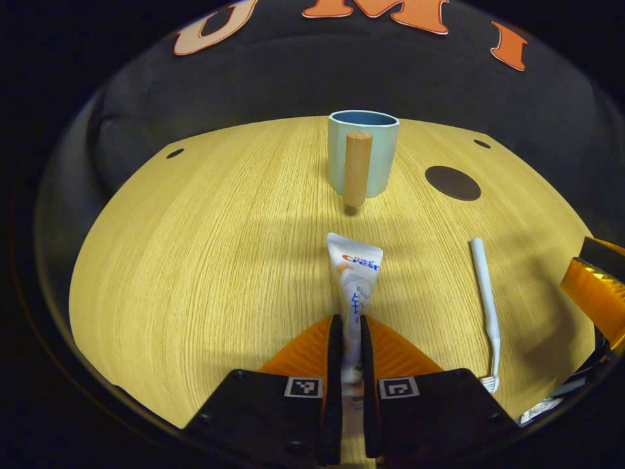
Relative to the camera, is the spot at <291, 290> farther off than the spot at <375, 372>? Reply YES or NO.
YES

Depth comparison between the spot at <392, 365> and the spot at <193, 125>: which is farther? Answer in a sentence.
Of the spot at <392, 365> and the spot at <193, 125>, the more distant from the viewpoint is the spot at <193, 125>.

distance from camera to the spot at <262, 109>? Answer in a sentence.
The estimated depth of the spot at <262, 109> from the camera is 14.7 in.

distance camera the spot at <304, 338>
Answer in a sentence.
The camera's distance to the spot at <304, 338> comes out to 4.2 in.

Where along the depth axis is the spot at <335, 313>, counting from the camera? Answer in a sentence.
The camera sees the spot at <335, 313> at a depth of 5.8 in.

